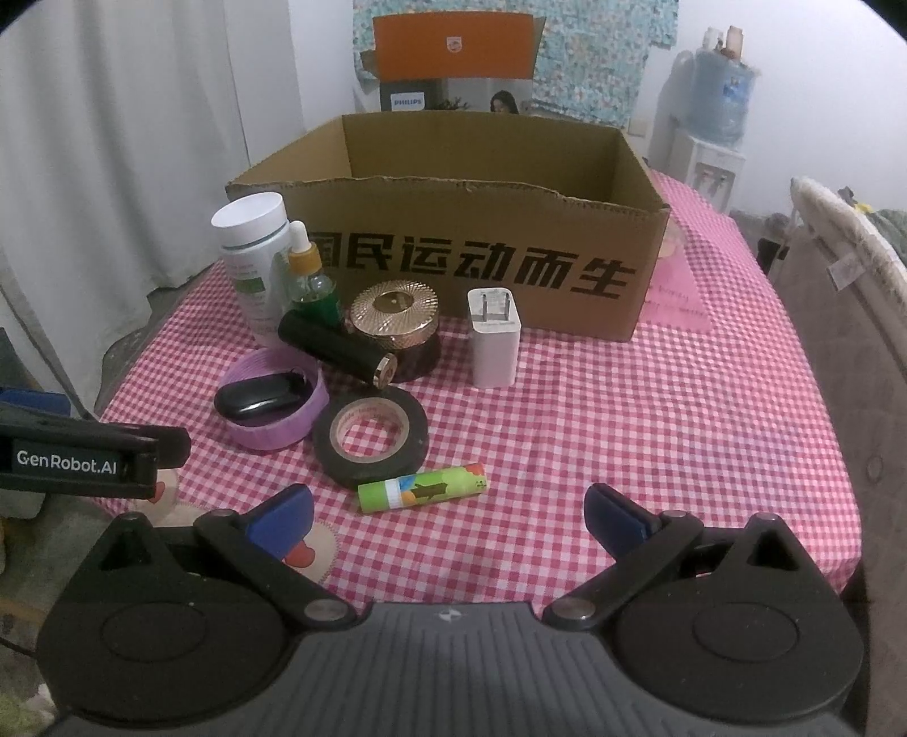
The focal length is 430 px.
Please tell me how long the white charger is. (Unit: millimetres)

Maybe 61 millimeters.

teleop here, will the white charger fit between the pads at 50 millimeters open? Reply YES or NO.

YES

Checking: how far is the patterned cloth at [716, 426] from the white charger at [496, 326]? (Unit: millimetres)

My estimate is 160 millimeters.

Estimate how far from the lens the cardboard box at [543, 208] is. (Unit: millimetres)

227 millimeters, roughly.

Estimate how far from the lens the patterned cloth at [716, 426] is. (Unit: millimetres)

The depth is 239 millimeters.

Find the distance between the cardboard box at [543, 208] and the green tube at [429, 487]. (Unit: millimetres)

About 167 millimeters, straight-line.

